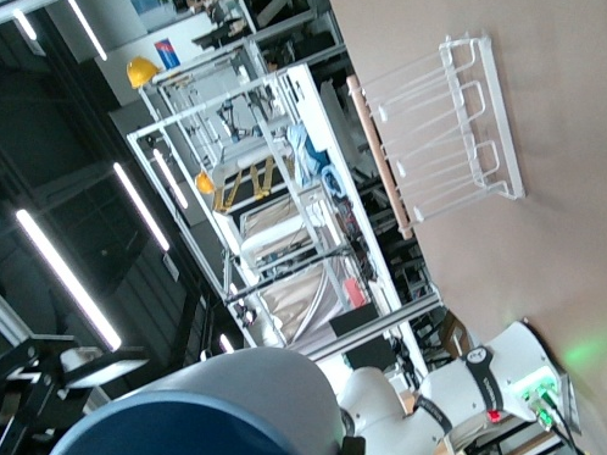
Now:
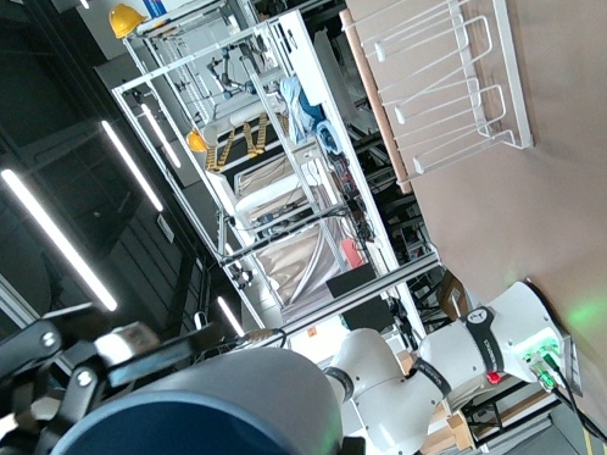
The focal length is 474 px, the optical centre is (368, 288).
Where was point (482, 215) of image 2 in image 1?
[480, 258]
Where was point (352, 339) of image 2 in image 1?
[355, 378]
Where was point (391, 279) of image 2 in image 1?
[394, 319]
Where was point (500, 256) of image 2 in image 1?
[498, 297]
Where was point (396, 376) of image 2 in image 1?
[398, 412]
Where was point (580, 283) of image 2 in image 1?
[574, 324]
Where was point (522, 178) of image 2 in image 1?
[516, 225]
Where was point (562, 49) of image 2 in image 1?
[547, 112]
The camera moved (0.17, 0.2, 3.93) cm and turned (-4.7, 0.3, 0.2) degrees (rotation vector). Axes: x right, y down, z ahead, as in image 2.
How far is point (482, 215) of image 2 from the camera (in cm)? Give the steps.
Match in image 1: (480, 258)
Lens distortion: small
Corrected for the turn = (480, 258) rotated by (4.7, -0.3, -0.2) degrees = (478, 218)
Shift in x = 478 − 482 = -4 px, too small to triangulate
Estimated depth ≈ 101.0 cm
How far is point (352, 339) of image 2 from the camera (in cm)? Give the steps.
Match in image 1: (355, 378)
Lens distortion: small
Corrected for the turn = (355, 378) rotated by (4.7, -0.3, -0.2) degrees = (353, 338)
Shift in x = 353 − 352 = 1 px, too small to triangulate
Estimated depth ≈ 89.9 cm
